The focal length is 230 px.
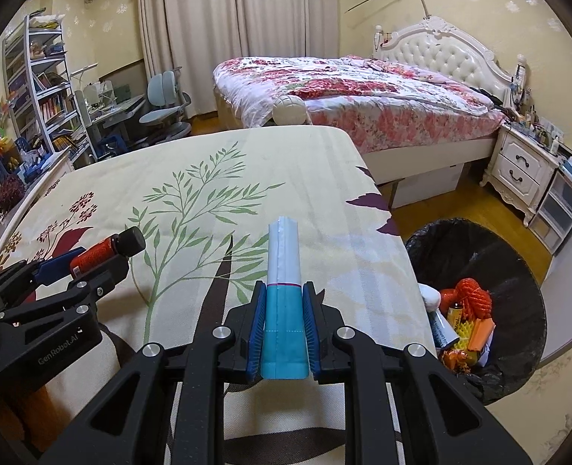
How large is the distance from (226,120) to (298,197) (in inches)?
75.16

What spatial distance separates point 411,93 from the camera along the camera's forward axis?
2.429 feet

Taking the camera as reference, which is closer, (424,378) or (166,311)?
(424,378)

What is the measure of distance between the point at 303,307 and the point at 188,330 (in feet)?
0.29

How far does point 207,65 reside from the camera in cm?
208.3

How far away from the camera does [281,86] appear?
24.57 inches

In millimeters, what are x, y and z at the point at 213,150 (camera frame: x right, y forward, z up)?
(-113, 333, 128)

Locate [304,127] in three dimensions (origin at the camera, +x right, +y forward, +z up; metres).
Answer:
(0.032, 0.378, 0.185)

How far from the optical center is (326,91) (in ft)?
2.02

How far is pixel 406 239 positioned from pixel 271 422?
42.96 inches

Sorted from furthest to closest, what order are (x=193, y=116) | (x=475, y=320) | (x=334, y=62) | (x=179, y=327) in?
(x=193, y=116) > (x=334, y=62) > (x=475, y=320) > (x=179, y=327)

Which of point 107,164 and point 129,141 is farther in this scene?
point 129,141

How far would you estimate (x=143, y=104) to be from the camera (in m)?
1.91

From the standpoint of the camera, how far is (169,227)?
8.31 inches

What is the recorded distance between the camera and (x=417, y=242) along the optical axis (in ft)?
0.88

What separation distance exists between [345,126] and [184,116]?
2.50 meters

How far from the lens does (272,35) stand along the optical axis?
2062 mm

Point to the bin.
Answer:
(510, 252)
